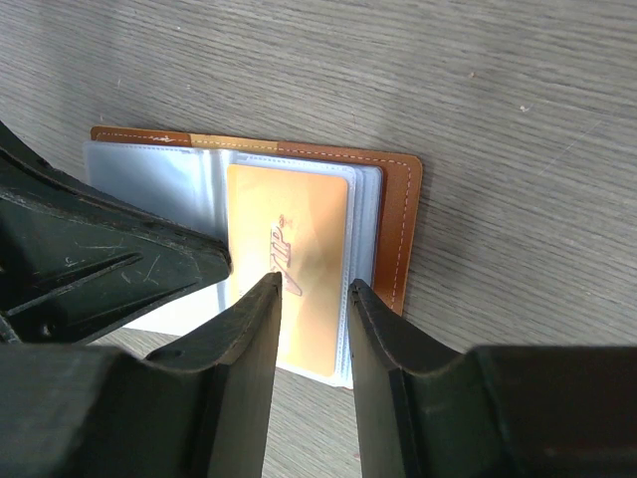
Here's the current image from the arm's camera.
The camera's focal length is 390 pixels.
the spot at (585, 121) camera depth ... 11.3 cm
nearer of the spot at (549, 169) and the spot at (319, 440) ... the spot at (549, 169)
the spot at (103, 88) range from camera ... 19.1 cm
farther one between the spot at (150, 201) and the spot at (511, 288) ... the spot at (150, 201)
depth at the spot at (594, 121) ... 11.2 cm
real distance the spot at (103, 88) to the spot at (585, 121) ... 20.5 cm
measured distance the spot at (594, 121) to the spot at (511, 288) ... 5.7 cm
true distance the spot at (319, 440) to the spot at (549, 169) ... 15.9 cm
